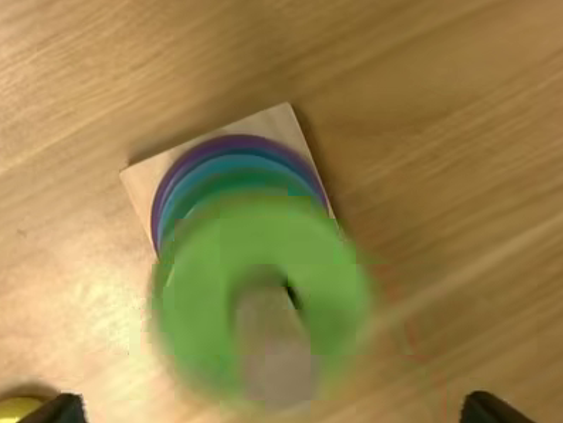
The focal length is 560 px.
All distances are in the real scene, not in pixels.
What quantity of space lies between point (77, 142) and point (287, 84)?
10.3 centimetres

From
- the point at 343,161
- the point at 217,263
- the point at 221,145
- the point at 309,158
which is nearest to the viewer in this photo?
the point at 217,263

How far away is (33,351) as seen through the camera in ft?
0.899

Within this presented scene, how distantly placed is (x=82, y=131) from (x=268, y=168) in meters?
0.111

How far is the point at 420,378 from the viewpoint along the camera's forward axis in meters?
0.304

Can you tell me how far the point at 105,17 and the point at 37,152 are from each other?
0.229 feet

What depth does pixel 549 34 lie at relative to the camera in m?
0.282

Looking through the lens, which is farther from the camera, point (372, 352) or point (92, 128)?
point (372, 352)

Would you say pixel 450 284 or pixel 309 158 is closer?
pixel 309 158

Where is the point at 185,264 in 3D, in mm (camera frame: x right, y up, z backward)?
(-23, -13, -133)

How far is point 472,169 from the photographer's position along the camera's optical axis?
288 millimetres

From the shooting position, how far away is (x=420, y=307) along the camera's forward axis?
11.68 inches

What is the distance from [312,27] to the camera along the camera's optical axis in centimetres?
26.6

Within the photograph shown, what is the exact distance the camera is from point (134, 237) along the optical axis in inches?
10.69

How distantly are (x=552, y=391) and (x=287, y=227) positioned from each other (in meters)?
0.257

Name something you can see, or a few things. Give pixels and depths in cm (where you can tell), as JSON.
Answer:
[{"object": "peg", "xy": [274, 355], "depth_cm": 9.2}, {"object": "yellow ring", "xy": [2, 420]}, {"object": "light green ring", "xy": [196, 291]}]

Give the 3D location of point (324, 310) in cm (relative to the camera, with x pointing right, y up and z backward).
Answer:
(1.0, -2.5, -13.7)

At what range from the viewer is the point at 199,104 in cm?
26.5
